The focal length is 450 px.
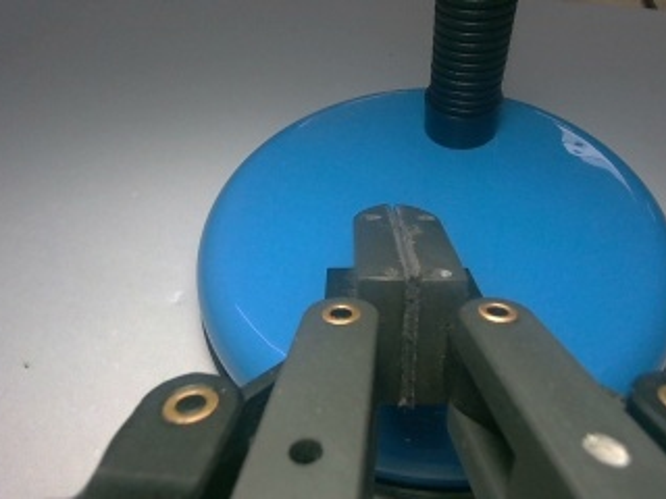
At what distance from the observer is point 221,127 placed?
0.207m

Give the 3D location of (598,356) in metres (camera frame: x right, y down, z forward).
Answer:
(0.060, 0.024, 0.098)

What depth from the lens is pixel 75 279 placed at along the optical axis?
0.158 m

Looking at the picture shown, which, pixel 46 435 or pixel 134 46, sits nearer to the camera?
pixel 46 435

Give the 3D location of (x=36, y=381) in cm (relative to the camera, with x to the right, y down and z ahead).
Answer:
(-8.5, 3.8, 13.5)

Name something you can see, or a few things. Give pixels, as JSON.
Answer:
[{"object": "small dark block", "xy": [336, 283]}]

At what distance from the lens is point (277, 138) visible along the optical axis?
15.6 cm

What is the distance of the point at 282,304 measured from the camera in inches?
4.49

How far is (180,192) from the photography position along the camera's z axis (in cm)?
18.1

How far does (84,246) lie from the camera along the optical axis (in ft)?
0.549

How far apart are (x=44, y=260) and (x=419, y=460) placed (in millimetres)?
146

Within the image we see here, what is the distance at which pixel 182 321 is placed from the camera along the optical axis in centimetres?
14.3

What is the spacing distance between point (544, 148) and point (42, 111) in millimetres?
230

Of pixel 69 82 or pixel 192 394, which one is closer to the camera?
pixel 192 394

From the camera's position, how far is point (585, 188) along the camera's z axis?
129mm

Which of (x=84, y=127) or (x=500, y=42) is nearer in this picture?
(x=500, y=42)

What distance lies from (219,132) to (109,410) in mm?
125

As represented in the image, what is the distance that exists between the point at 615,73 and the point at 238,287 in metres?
0.205
